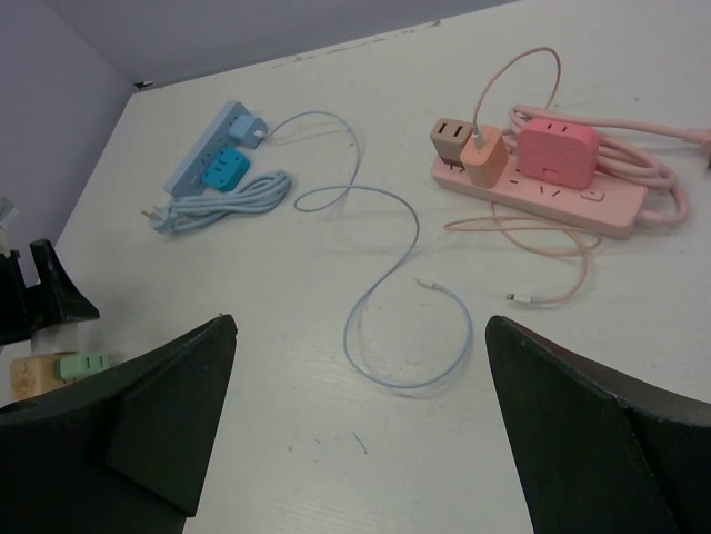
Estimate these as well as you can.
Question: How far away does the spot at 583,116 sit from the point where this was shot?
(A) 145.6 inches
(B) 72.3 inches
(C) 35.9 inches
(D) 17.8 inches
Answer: D

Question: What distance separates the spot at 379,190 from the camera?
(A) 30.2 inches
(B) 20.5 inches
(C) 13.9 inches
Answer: B

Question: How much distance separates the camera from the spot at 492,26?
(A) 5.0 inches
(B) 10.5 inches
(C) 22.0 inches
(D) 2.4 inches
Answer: C

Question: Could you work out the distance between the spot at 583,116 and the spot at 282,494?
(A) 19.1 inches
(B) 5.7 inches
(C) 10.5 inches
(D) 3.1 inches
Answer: A

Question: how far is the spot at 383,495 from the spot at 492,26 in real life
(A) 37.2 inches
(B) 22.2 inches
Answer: B

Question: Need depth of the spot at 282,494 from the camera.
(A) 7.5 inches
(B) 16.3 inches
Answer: B

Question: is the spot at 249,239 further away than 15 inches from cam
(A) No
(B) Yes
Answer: B

